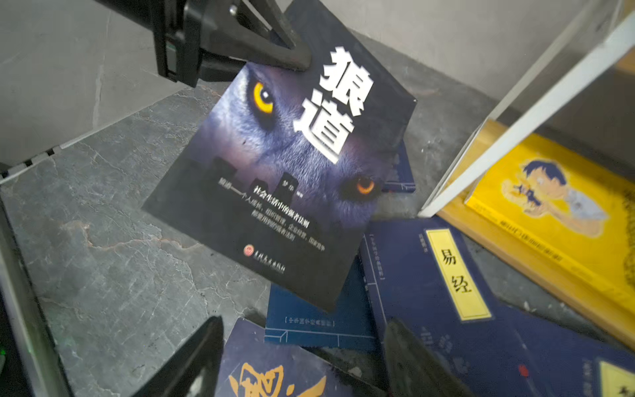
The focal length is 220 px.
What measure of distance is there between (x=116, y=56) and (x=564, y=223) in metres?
0.683

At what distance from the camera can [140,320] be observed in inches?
9.12

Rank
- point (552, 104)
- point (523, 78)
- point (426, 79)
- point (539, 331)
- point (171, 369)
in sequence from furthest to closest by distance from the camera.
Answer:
point (426, 79) → point (523, 78) → point (539, 331) → point (552, 104) → point (171, 369)

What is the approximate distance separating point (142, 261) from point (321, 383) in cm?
23.0

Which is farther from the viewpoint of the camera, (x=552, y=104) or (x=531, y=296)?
(x=531, y=296)

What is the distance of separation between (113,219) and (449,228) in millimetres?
421

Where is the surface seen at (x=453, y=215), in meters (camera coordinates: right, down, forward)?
(0.178, 0.018, 0.261)

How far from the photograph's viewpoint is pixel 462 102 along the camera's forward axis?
421mm

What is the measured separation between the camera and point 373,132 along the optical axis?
20.4 cm

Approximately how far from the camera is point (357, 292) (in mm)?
236

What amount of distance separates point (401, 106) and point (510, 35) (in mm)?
357

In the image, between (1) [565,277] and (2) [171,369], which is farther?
(1) [565,277]

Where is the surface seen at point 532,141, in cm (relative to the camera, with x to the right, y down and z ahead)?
(30.2, -7.1, 29.1)

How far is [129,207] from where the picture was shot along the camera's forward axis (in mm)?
295

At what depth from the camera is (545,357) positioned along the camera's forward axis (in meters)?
0.202

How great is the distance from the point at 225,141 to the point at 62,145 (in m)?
0.453

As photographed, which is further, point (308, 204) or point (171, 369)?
point (308, 204)

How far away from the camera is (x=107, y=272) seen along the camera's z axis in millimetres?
254

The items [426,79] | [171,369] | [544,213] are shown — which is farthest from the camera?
[426,79]

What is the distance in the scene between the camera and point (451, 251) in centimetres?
25.5

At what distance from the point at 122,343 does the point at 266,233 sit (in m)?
0.203

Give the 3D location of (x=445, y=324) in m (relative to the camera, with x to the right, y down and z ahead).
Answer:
(0.139, 0.114, 0.215)

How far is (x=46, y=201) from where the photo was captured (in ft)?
0.970
